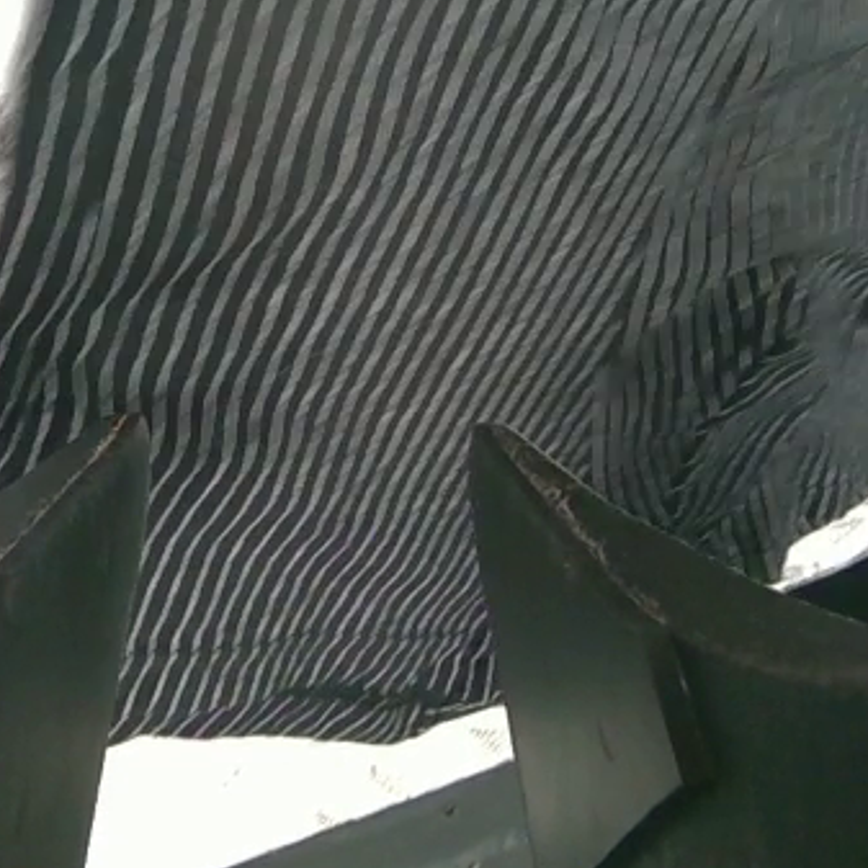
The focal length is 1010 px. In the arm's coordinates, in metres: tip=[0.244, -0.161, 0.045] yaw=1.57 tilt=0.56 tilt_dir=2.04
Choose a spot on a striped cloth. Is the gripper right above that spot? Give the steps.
Striped cloth: at (634, 78)
Going straight down, the gripper lands at: (221, 334)
Gap right in the image ~ 0.082 m
Gap up in the image ~ 0.031 m
Image right, in the arm's axes = (cos(yaw), sin(yaw)) = (cos(1.57), sin(1.57)) = (0.001, 1.000)
Image up, in the arm's axes = (-sin(yaw), cos(yaw)) = (-1.000, 0.001)
Move = gap right * image right + gap up * image up = 0.082 * (0.001, 1.000) + 0.031 * (-1.000, 0.001) = (-0.031, 0.082) m
Target = tip + move = (0.244, -0.161) + (-0.031, 0.082) = (0.213, -0.079) m
Length of the move = sqrt((-0.031)**2 + 0.082**2) = 0.088 m
Lined up (within 0.02 m)? 0.088 >= 0.02, so no
